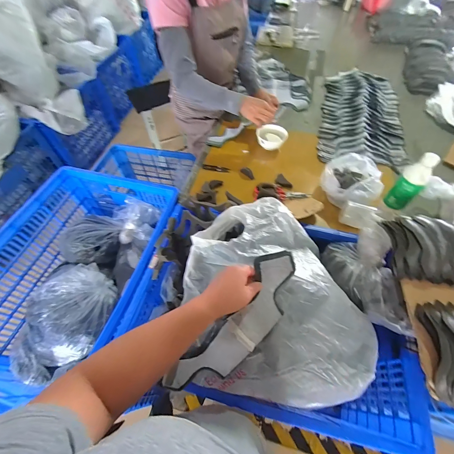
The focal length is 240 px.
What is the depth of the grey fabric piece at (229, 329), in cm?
44.9
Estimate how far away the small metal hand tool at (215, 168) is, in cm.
88.6
